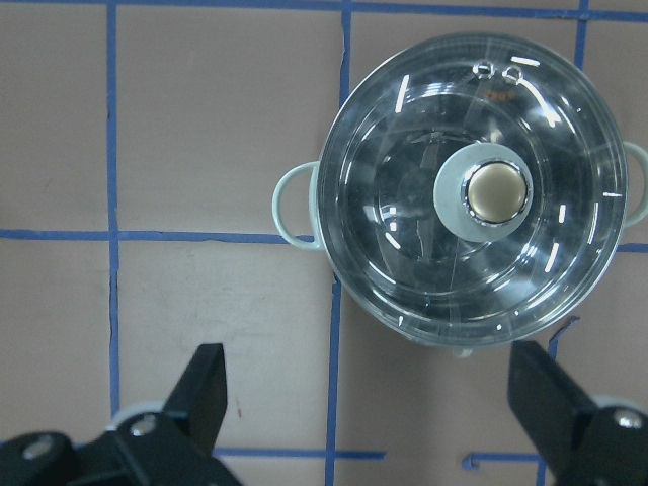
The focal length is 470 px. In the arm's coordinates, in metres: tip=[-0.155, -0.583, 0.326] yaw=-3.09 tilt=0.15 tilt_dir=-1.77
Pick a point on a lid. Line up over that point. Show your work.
Lid: pixel (471, 182)
Going straight down, the gripper lands at: (343, 273)
Error right in the picture ≈ 0.081 m
Error up in the picture ≈ 0.066 m
Picture right, in the arm's axes = (cos(yaw), sin(yaw)) = (cos(-3.09), sin(-3.09)) = (-0.999, -0.052)
Picture up, in the arm's axes = (-sin(yaw), cos(yaw)) = (0.052, -0.999)
Move = error right × picture right + error up × picture up = 0.081 × (-0.999, -0.052) + 0.066 × (0.052, -0.999) = (-0.077, -0.070) m
Target = tip + move = (-0.155, -0.583) + (-0.077, -0.070) = (-0.232, -0.653) m
Distance to move = √((-0.077)² + (-0.070)²) = 0.104 m
Lined up before the move (within 0.02 m)? 0.104 ≥ 0.02, so no
